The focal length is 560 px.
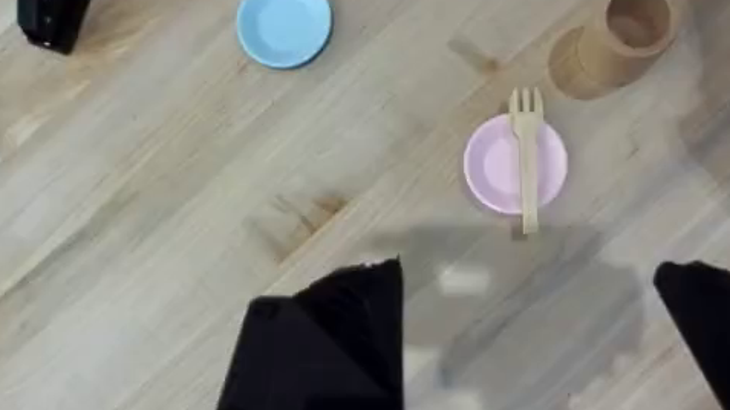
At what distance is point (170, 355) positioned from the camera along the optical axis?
17.99 inches

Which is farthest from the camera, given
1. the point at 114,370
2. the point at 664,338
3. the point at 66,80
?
the point at 66,80

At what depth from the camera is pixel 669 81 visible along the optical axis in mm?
428

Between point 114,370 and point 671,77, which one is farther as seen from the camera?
point 114,370

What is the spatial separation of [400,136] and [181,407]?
280 millimetres

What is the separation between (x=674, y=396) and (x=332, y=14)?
40.5 cm

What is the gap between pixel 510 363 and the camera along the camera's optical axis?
41.7 centimetres

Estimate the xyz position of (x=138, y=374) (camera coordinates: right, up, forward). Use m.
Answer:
(-0.183, -0.137, 0.459)

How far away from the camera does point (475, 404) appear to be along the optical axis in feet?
1.368

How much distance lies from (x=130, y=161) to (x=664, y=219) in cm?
43.5

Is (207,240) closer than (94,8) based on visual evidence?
Yes

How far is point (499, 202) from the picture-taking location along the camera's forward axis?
42.7 cm

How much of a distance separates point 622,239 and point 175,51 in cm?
39.8

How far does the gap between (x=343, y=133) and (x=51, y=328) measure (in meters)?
0.290

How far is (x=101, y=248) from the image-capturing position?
47.8 cm

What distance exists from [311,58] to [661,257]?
12.54 inches

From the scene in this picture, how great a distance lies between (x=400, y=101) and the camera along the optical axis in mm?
458

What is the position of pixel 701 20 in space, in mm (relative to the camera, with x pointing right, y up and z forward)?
(266, 146, 431)

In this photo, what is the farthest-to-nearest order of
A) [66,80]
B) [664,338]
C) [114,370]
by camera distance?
[66,80] → [114,370] → [664,338]

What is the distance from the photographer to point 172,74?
1.607ft

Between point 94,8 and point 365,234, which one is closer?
point 365,234

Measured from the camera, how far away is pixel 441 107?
1.484 feet

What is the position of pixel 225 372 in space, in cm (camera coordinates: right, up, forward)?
(-11.1, -13.4, 44.9)
